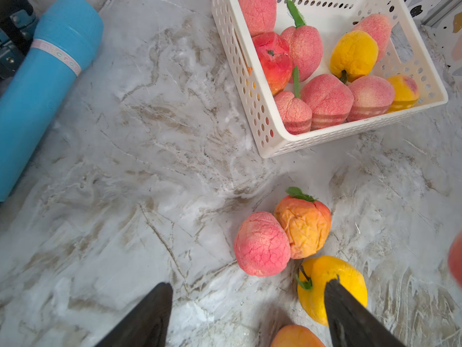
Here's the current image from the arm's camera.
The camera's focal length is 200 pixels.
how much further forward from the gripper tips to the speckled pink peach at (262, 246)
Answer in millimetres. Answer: 78mm
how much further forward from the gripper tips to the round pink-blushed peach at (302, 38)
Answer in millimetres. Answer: 253mm
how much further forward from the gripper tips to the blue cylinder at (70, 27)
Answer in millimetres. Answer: 170mm
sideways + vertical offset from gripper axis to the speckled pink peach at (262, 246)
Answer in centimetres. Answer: right: 1.3cm and down: 5.0cm
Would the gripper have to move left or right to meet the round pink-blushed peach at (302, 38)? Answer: right
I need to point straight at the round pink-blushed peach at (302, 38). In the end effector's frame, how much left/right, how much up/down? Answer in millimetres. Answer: right: 73mm and up: 130mm
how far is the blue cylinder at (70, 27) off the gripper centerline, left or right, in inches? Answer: left: 6.8in
